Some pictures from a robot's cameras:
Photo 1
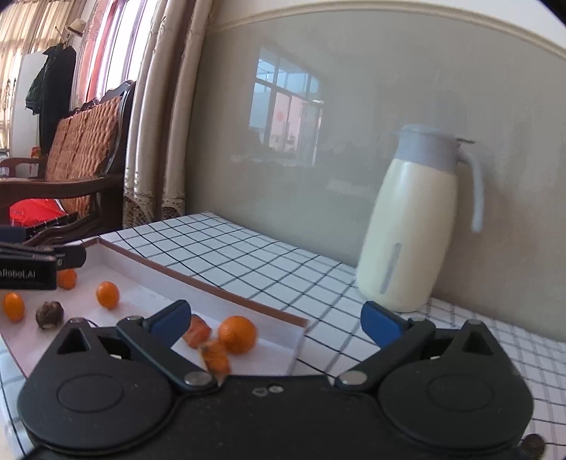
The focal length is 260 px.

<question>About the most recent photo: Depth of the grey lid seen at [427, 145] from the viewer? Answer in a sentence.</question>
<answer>The grey lid seen at [427, 145] has a depth from the camera of 300 mm.</answer>
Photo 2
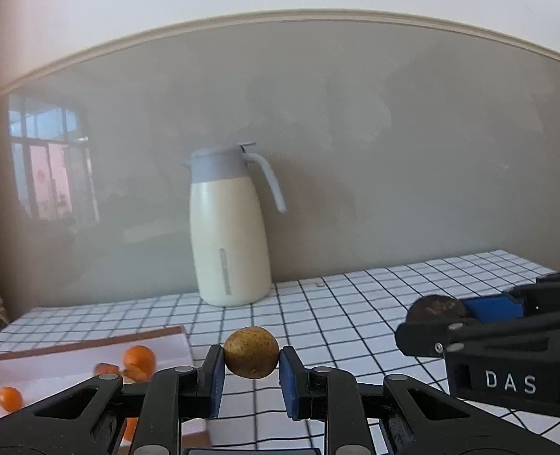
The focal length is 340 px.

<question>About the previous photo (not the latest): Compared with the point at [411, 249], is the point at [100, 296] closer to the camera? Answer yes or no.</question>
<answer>yes</answer>
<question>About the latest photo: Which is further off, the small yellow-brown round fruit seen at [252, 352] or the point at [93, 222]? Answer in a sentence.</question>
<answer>Of the small yellow-brown round fruit seen at [252, 352] and the point at [93, 222], the one sitting further away is the point at [93, 222].</answer>
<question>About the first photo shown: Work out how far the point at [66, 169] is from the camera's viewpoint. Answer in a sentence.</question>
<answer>The scene depth at the point at [66, 169] is 1004 mm.</answer>
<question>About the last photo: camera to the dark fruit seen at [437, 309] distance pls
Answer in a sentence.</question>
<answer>The camera's distance to the dark fruit seen at [437, 309] comes out to 173 mm.</answer>
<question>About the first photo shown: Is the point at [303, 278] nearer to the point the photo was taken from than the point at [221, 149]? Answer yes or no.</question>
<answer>yes</answer>
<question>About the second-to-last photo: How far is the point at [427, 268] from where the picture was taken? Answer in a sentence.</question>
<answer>The camera is separated from the point at [427, 268] by 337 mm.</answer>
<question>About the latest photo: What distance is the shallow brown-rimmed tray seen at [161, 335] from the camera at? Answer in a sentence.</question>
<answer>The shallow brown-rimmed tray seen at [161, 335] sits 400 mm from the camera.</answer>
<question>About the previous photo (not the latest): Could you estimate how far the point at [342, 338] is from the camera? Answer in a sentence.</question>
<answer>The estimated depth of the point at [342, 338] from the camera is 301 mm.</answer>
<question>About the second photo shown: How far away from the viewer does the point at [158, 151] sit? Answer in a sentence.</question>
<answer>The distance from the camera to the point at [158, 151] is 656 mm.</answer>
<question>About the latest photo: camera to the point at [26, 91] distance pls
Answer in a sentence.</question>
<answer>In camera coordinates, the point at [26, 91] has a depth of 606 mm.</answer>
